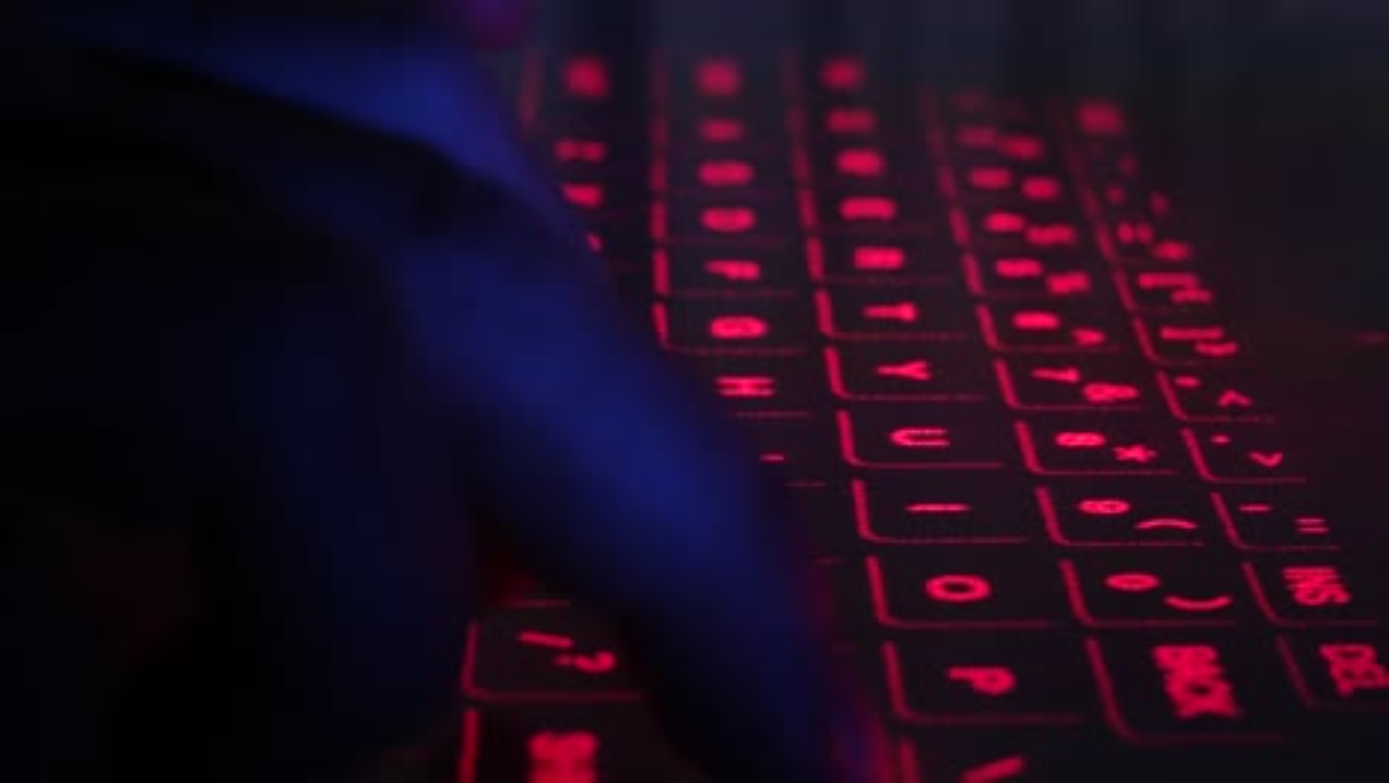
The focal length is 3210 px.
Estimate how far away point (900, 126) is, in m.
0.40
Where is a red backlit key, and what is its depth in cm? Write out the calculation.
Location: (989, 680)
Edge pixels: (888, 677), (1090, 680)
Size in pixels = √((1090 − 888)² + (680 − 677)²) = 202 px
True size ≈ 1.7 cm
Depth = focal length × true size ÷ size in pixels = 3210 × 1.7 ÷ 202 = 27.0 cm
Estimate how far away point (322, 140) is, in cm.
22.7
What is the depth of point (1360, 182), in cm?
38.7
